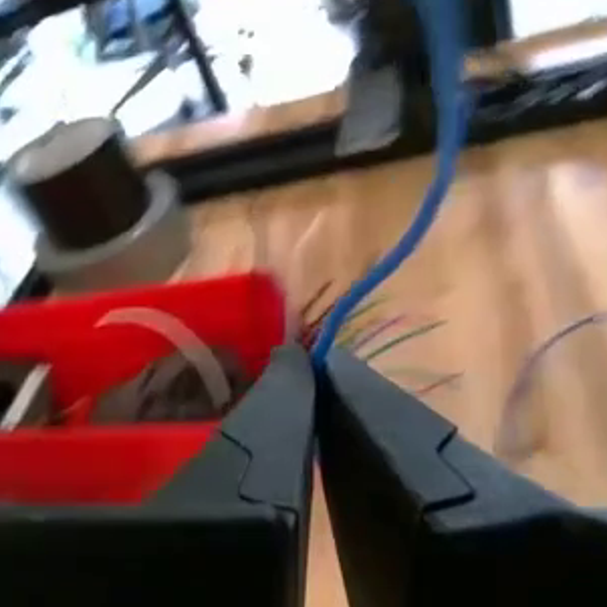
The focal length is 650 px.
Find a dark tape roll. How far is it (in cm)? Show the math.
Pixel: (79, 182)
Opposite edges: (31, 208), (127, 161)
Span in the image = √((127 − 31)² + (208 − 161)²) = 107 px
Physical span ≈ 8.6 cm
Depth = focal length × physical span / span in the image = 650 × 8.6 / 107 = 52.2 cm
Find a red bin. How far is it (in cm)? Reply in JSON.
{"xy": [73, 462], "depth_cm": 32.5}
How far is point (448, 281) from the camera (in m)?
0.44
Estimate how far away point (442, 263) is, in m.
0.46
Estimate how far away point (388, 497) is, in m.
0.07
